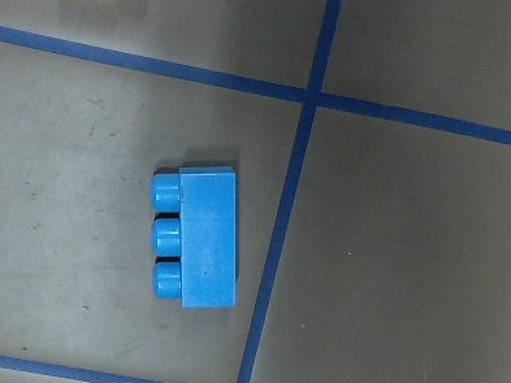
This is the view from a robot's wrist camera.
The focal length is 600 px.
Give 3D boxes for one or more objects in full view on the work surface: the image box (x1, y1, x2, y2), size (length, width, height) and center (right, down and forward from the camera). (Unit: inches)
- blue toy brick: [151, 167, 237, 308], [3.8, 2.2, 1.2], [-1.7, 1.1, 16.6] in

